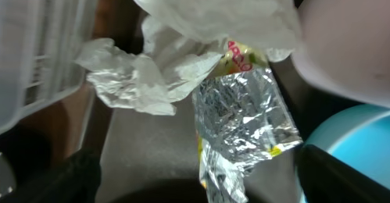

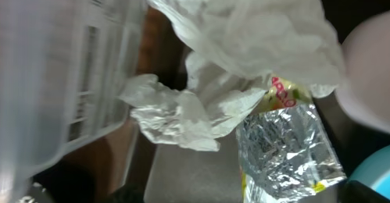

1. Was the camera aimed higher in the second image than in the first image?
yes
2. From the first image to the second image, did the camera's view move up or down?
up
